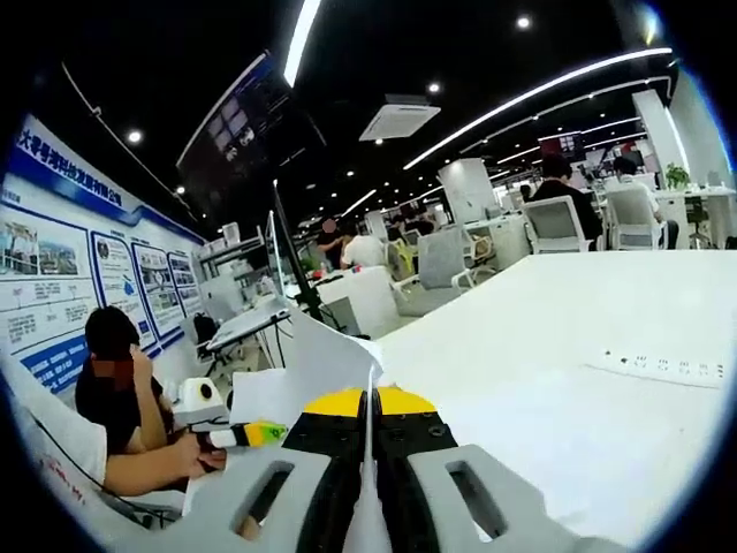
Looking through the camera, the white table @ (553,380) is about 23 centimetres away.
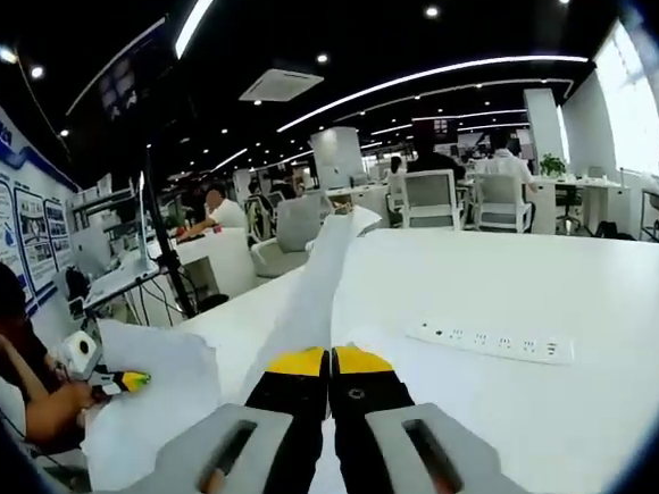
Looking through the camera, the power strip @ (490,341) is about 29 centimetres away.
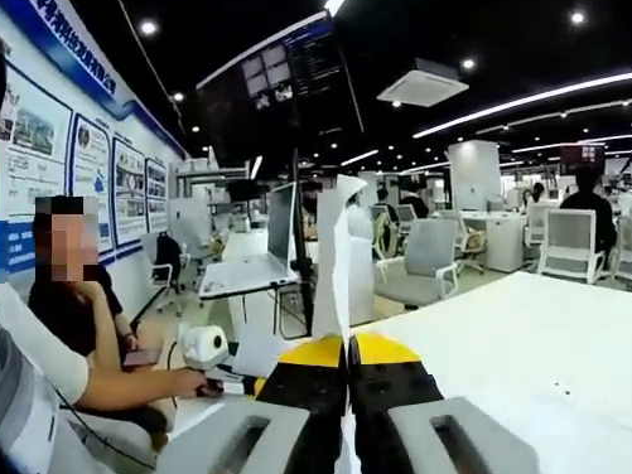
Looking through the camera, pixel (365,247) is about 223 centimetres away.
